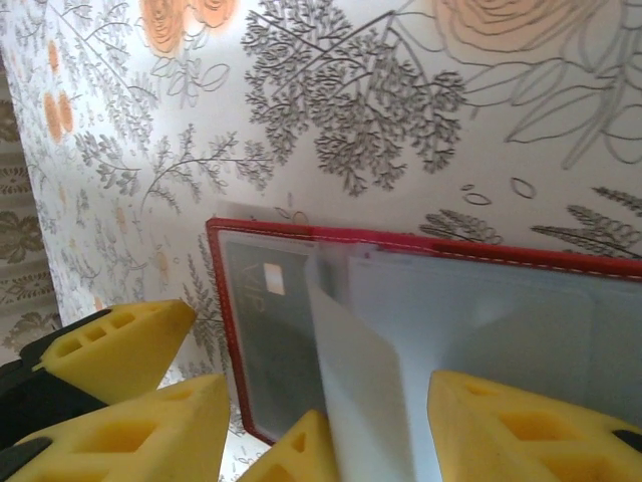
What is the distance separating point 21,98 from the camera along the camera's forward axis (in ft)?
1.235

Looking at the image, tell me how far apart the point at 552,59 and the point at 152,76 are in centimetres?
17.2

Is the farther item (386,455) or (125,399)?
(125,399)

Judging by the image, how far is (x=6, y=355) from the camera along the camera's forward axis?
0.517 meters

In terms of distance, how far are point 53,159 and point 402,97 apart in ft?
1.176

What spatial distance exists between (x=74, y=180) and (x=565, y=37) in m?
0.344

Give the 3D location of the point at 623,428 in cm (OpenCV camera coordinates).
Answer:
(4.9, 3.1, 6.4)

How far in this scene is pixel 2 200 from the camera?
1.572 ft

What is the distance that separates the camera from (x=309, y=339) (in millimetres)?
134

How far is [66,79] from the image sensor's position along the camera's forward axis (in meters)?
0.272

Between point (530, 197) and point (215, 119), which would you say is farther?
point (215, 119)

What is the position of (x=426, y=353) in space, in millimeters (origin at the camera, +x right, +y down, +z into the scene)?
(27, 30, 103)

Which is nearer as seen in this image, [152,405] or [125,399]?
[152,405]

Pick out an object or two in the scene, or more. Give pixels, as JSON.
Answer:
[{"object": "clear sleeve", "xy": [361, 382]}]

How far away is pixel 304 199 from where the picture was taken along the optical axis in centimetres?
13.1

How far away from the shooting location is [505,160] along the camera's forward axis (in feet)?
0.276

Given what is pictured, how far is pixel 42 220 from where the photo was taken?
1.426 feet

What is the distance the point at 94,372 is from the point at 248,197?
0.345 feet
